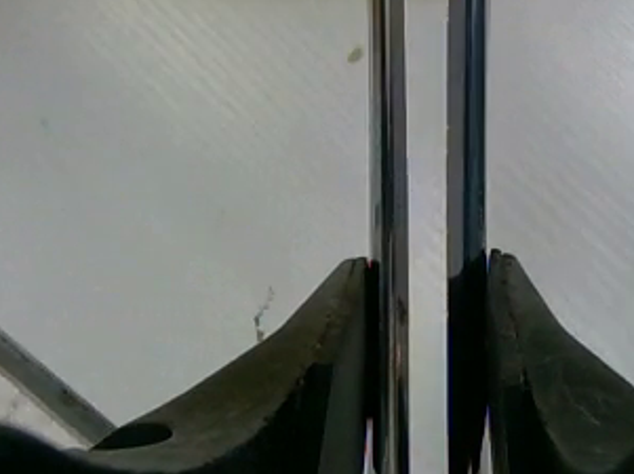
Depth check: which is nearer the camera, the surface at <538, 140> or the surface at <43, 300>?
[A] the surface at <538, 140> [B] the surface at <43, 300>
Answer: A
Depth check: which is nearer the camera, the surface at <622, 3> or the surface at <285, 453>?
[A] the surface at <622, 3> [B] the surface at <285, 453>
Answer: B
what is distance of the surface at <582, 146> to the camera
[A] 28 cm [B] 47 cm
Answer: A
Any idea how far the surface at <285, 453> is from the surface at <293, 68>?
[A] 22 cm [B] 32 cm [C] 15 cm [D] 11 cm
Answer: A
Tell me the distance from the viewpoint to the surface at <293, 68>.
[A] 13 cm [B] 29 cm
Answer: B
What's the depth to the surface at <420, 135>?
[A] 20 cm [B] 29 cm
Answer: B
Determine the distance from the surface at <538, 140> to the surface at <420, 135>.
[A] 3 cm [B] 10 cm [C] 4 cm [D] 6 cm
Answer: C
